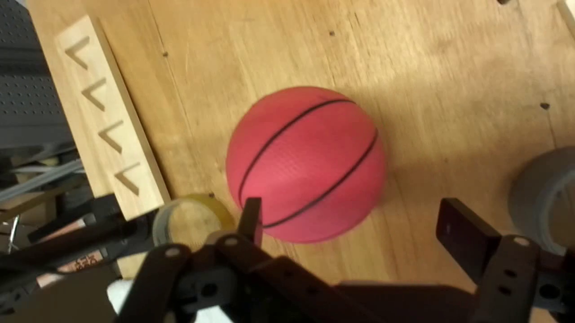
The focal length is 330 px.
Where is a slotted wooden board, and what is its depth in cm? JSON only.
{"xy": [124, 155], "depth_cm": 34.1}
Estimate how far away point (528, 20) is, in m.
0.252
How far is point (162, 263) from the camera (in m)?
0.102
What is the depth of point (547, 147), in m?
0.261
